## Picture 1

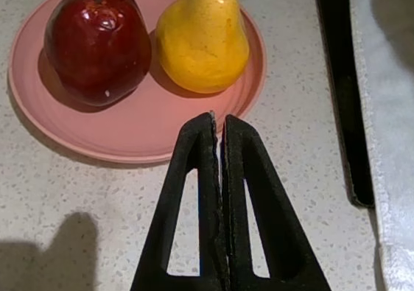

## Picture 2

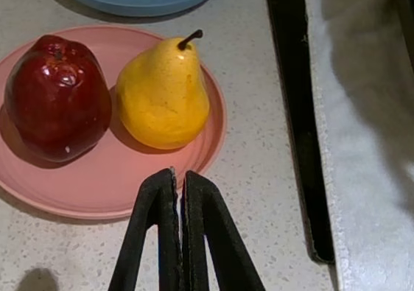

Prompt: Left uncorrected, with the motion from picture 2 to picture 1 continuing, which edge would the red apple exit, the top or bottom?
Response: top

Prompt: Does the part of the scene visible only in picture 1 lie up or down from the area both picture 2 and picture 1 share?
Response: down

